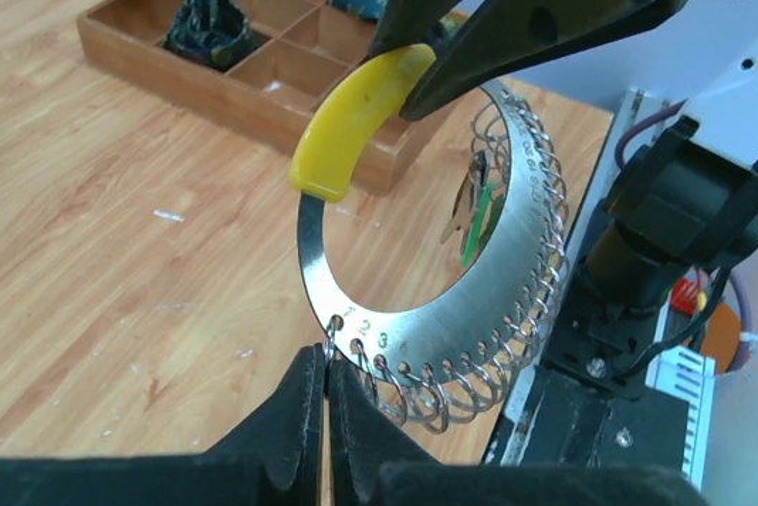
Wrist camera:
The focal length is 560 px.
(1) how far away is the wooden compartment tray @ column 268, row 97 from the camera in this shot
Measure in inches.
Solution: about 18.8 in
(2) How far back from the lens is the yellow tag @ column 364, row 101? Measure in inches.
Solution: about 6.6 in
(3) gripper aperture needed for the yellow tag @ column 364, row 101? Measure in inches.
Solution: about 0.7 in
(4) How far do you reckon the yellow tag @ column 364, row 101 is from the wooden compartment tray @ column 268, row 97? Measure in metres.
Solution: about 0.336 m
